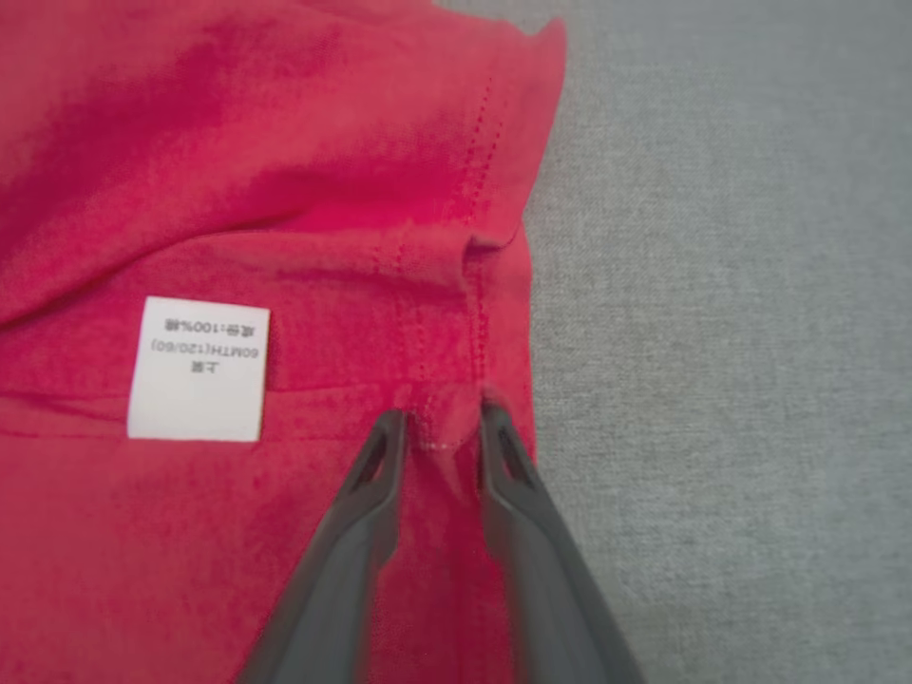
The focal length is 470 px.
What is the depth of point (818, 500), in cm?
11.1
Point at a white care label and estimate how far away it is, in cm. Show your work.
Location: (201, 352)
Edge pixels: (192, 439), (206, 302)
Size in pixels = sqrt((206 - 192)^2 + (439 - 302)^2) = 138 px
Real size: about 3.0 cm
Distance from the camera = focal length * real size / size in pixels = 470 * 3.0 / 138 = 10.2 cm
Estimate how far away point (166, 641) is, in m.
0.092
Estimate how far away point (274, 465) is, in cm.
10.0
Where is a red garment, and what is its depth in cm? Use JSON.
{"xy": [269, 155], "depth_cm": 10.0}
